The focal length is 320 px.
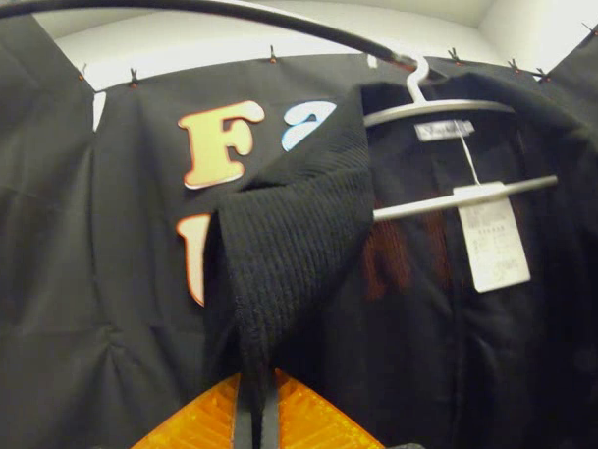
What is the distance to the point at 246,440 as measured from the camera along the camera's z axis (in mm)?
79

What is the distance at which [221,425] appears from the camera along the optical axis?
0.086 metres

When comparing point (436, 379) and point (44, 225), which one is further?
point (44, 225)

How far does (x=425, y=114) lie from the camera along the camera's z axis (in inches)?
9.62

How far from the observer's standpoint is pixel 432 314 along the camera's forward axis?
211mm

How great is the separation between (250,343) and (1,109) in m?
0.832

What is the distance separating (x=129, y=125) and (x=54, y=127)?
0.974ft

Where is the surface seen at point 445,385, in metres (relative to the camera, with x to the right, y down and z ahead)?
(0.118, 0.138, 0.195)

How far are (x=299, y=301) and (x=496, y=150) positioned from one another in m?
0.223

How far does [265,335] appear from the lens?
11.9cm

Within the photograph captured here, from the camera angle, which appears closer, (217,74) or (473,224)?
(473,224)

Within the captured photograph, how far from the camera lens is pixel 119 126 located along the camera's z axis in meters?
0.931

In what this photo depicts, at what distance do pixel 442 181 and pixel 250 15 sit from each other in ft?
0.693

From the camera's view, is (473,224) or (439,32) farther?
(439,32)

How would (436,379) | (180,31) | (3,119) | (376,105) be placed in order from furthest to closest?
(180,31) → (3,119) → (376,105) → (436,379)

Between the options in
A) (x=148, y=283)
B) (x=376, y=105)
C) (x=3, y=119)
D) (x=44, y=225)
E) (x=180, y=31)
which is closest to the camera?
(x=376, y=105)

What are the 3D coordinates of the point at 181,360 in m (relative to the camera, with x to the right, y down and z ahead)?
(-0.309, 0.422, 0.738)

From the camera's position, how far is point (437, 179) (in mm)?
235

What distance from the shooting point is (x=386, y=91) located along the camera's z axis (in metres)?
0.256

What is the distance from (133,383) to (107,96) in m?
1.157

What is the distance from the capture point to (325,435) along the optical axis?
83mm

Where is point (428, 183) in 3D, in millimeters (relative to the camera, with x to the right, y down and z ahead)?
(105, -37, 236)

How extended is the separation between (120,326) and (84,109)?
0.844 metres
